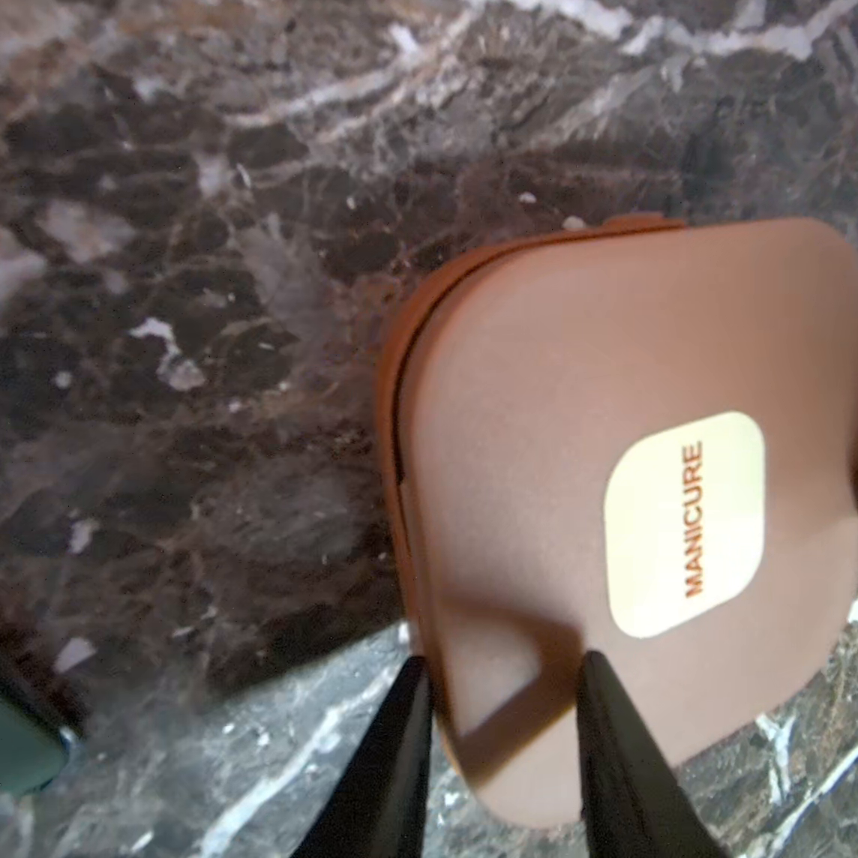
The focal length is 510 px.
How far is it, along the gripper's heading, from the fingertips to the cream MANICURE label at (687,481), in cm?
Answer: 1.8 centimetres
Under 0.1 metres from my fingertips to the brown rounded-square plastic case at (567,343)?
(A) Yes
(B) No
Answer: A
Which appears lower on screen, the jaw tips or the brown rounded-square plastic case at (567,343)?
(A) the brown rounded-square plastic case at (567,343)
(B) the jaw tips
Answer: B
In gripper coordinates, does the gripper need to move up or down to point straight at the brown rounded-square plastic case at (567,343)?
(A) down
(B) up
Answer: B
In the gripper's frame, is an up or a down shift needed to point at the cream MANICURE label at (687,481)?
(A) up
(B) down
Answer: A
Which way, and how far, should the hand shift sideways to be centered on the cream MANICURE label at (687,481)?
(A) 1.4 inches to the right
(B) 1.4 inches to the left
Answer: A
